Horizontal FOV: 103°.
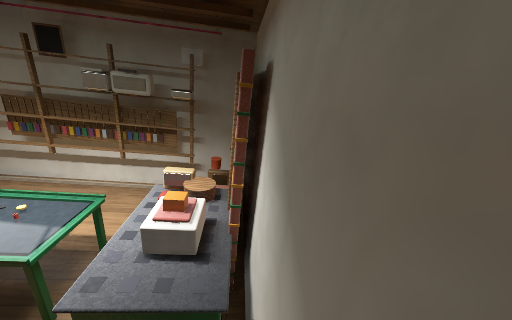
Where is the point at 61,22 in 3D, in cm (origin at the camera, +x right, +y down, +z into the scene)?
(-317.7, -224.6, 335.2)

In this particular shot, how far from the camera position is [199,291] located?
4.873 ft

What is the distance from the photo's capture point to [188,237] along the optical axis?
5.564 feet

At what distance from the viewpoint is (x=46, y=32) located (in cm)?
319.3

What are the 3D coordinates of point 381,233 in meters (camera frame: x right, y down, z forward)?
(0.195, 0.114, 0.318)

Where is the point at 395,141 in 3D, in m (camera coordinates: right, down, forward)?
(0.207, -0.027, 0.304)

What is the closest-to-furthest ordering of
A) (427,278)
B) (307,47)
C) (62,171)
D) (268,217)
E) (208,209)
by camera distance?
(427,278) < (307,47) < (268,217) < (208,209) < (62,171)

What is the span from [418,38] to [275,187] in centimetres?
91.4

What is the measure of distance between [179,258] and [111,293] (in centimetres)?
48.2

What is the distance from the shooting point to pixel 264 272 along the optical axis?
1261 mm

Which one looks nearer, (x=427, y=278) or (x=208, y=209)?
(x=427, y=278)

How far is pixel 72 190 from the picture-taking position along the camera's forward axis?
153.52 inches

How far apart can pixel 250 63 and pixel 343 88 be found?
48.47 inches

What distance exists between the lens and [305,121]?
0.714 m

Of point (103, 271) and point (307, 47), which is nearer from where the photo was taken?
point (307, 47)

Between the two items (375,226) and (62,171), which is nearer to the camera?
(375,226)

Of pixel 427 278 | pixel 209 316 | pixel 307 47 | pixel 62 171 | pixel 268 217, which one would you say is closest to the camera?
pixel 427 278

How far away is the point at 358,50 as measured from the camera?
0.420 metres

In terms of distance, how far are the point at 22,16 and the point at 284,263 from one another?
5320 millimetres

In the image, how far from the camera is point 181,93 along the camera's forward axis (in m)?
3.322

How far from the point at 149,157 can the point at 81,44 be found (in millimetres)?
2191

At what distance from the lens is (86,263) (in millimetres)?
2502

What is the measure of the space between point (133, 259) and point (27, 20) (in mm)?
4389
